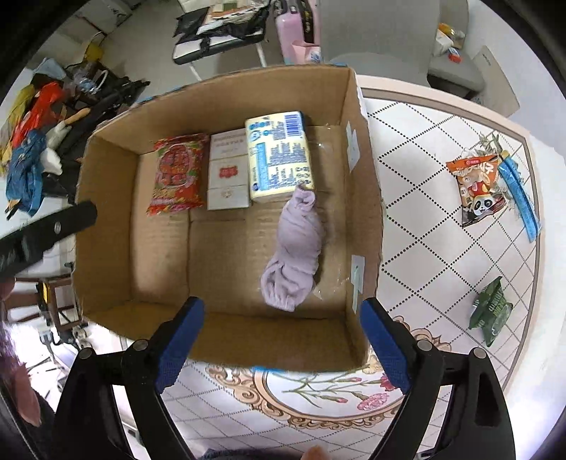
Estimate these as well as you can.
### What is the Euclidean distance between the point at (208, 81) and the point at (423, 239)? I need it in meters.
0.304m.

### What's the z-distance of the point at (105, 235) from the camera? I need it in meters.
0.243m.

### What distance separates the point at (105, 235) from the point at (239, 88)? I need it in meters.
0.268m.

